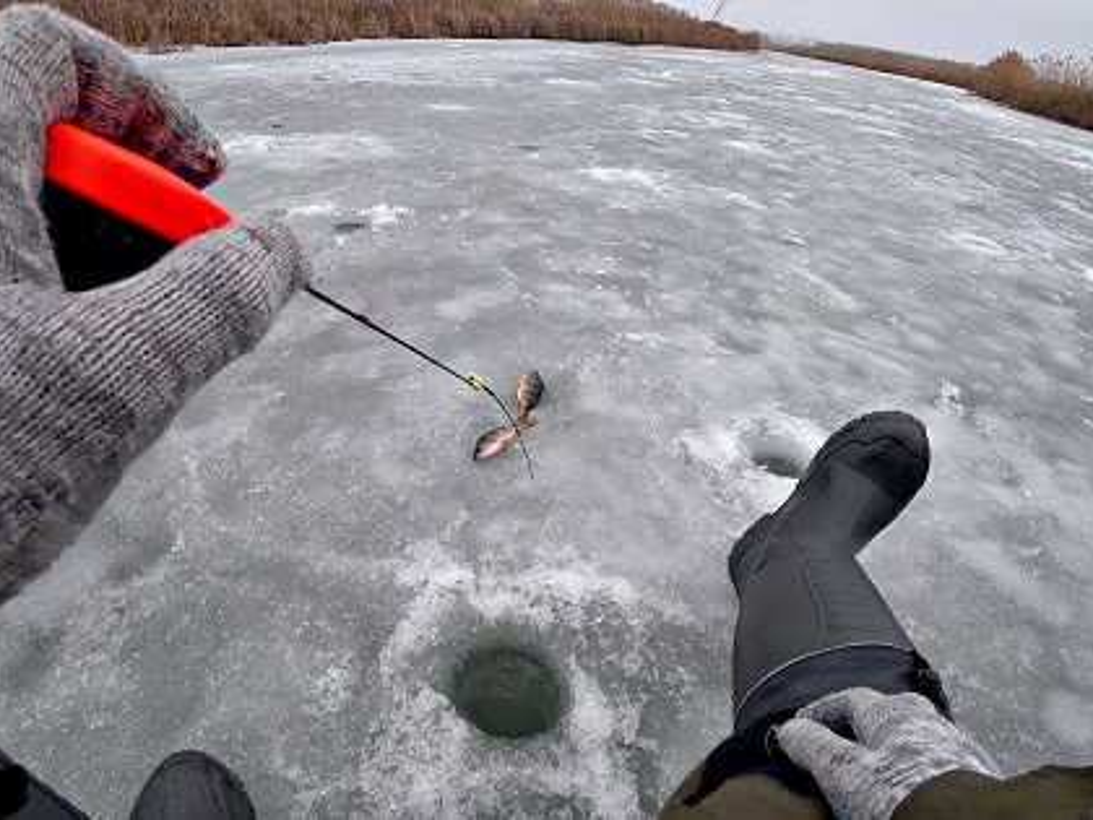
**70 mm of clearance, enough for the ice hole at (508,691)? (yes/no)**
No.

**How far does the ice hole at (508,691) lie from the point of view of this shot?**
About 1026 mm.

